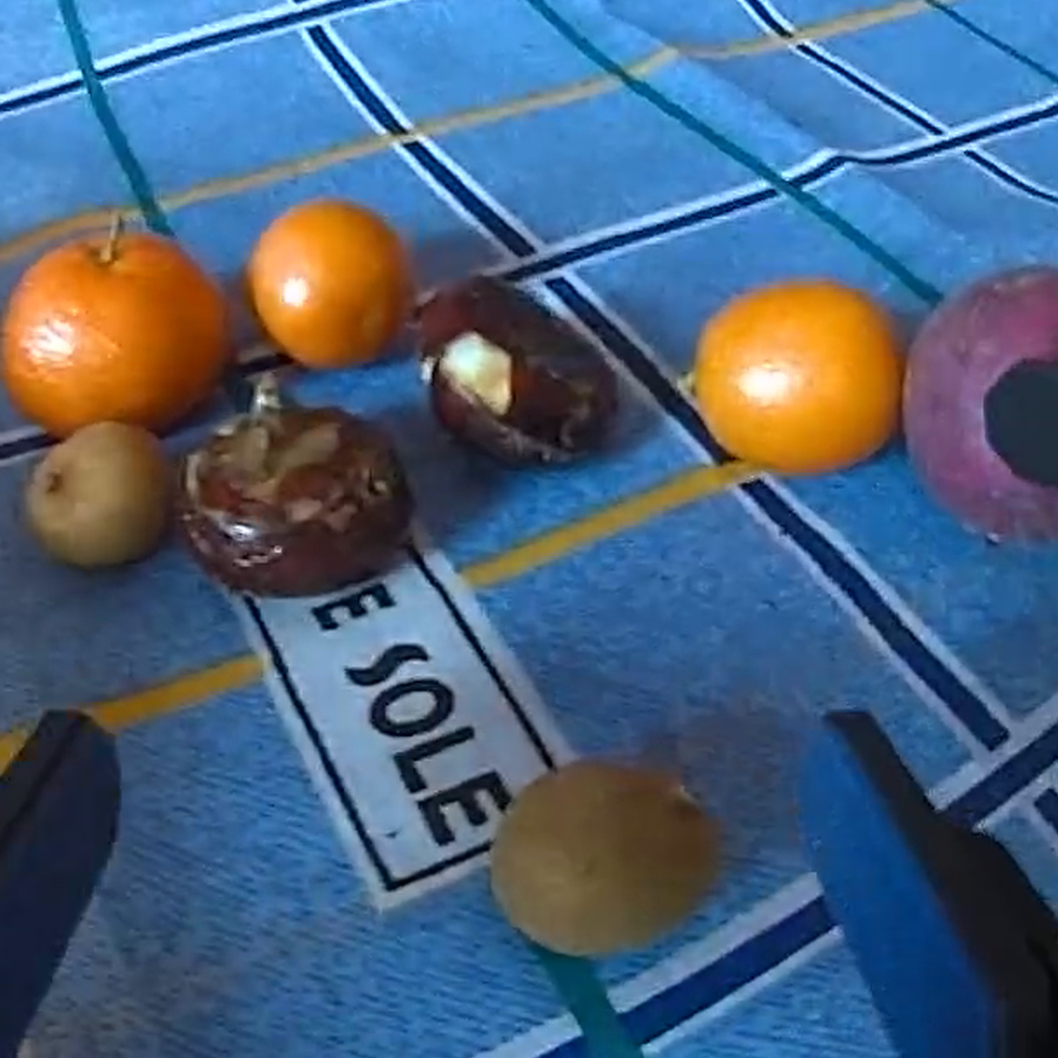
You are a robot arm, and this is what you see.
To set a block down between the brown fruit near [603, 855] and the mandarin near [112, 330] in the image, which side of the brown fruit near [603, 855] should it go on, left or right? left
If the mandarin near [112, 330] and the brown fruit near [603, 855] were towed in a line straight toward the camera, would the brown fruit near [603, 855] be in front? yes
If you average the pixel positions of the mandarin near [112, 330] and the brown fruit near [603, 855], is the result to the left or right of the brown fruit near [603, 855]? left
